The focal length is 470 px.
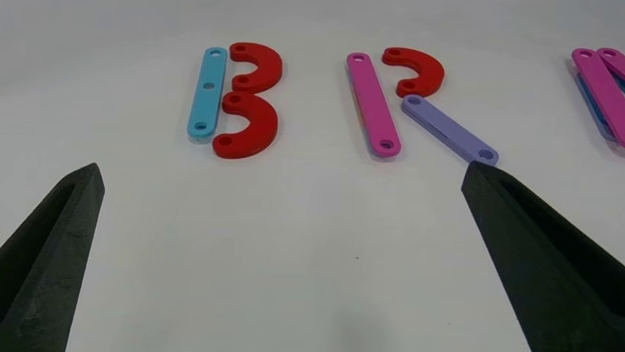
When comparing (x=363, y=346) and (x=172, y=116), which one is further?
(x=172, y=116)

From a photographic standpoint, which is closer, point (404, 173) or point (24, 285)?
point (24, 285)

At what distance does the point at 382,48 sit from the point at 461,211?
185mm

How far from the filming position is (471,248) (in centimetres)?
27.6

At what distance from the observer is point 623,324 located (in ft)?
0.26

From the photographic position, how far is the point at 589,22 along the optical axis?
0.46 m

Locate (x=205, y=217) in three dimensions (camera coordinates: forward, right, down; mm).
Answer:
(281, -66, 25)

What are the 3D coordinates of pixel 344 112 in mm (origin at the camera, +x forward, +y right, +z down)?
(357, 22, -47)

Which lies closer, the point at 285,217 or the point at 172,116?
the point at 285,217

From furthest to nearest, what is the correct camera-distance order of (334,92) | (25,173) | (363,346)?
(334,92) → (25,173) → (363,346)

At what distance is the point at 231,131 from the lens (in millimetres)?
336

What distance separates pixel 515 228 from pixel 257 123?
0.822 ft

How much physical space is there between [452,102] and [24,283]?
13.44 inches

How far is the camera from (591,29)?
45.4 cm

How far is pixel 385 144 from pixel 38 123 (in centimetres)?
25.9

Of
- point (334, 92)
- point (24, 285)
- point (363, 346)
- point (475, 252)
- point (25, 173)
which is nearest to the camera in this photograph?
point (24, 285)

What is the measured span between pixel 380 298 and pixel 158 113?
21.4 cm

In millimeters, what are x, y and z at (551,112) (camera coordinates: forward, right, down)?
(367, 173, -46)

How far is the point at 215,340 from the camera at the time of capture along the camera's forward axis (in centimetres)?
22.6

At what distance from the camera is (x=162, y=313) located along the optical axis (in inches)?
9.19

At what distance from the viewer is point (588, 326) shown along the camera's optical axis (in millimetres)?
83

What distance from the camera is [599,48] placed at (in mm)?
421

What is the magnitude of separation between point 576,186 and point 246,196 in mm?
208
